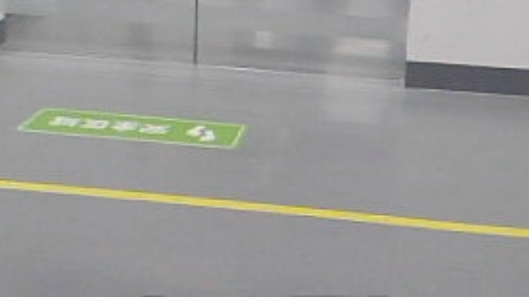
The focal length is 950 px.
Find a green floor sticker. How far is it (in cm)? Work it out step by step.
Position in the image: (64, 121)
Opposite edges: (30, 118), (241, 137)
Span in pixels = √((241 - 30)² + (137 - 118)²) = 212 px
True span ≈ 75.0 cm
Depth = focal length × true span / span in pixels = 950 × 75.0 / 212 = 336.1 cm
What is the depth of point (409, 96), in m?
3.801
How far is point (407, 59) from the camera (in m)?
3.962
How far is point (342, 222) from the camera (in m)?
2.585
